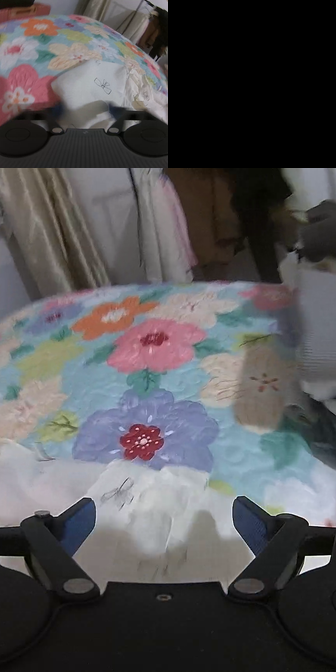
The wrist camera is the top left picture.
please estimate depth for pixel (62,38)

11.3 inches

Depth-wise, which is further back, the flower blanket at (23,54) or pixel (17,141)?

the flower blanket at (23,54)

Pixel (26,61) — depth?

7.0 inches

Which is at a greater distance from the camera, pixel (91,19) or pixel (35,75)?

pixel (91,19)

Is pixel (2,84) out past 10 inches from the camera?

no

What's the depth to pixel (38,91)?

5.9 inches

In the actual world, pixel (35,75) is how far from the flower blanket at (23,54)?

3.0 inches

